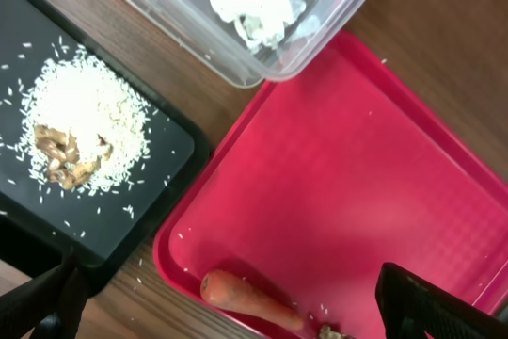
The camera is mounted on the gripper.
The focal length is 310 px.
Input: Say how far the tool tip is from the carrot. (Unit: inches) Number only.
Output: 8.4
